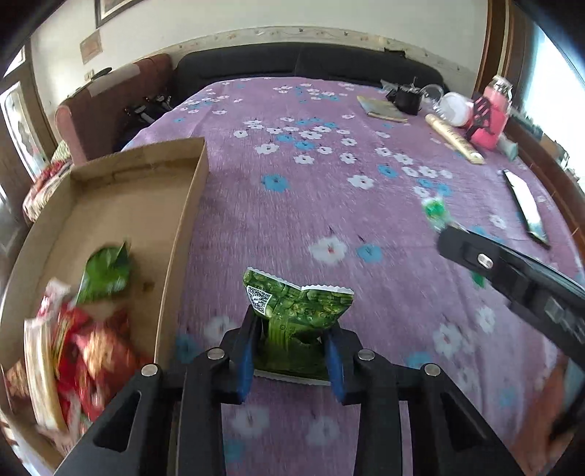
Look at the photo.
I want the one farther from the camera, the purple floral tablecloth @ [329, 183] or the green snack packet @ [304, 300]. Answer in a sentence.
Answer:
When the purple floral tablecloth @ [329, 183] and the green snack packet @ [304, 300] are compared by camera distance, the farther is the purple floral tablecloth.
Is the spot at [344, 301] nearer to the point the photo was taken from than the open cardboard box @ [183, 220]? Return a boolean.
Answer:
true
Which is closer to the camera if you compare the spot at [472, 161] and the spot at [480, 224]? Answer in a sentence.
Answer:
Of the spot at [472, 161] and the spot at [480, 224], the one in front from the camera's view is the spot at [480, 224].
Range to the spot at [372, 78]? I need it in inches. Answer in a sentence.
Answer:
The spot at [372, 78] is at a depth of 38.7 inches.
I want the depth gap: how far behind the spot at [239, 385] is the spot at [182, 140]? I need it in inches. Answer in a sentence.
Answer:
How much farther the spot at [182, 140] is than the spot at [239, 385] from the camera: 4.7 inches.
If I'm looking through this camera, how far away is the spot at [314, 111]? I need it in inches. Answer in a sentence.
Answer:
The spot at [314, 111] is at a depth of 12.6 inches.
